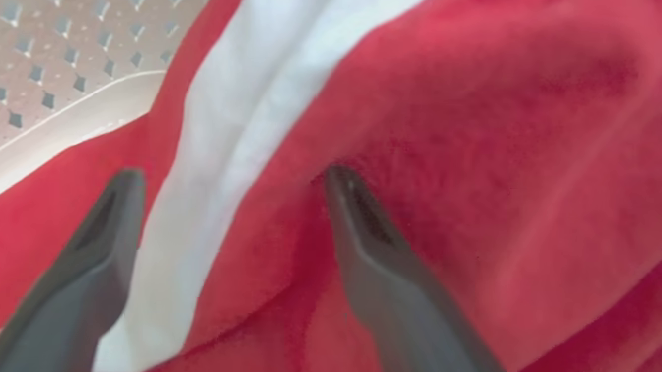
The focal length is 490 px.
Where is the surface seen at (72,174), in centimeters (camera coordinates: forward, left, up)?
(17.0, 9.7, 0.4)

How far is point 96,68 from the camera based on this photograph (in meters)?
0.164

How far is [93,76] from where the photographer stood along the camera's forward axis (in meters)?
0.167

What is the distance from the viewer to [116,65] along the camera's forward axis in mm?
170

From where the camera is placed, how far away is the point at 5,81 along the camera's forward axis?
138mm

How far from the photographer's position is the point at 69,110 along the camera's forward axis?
0.171 m

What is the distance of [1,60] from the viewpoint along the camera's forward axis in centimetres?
13.0

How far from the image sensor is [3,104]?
147mm

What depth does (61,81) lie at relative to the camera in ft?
0.516

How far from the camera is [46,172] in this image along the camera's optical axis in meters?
0.168
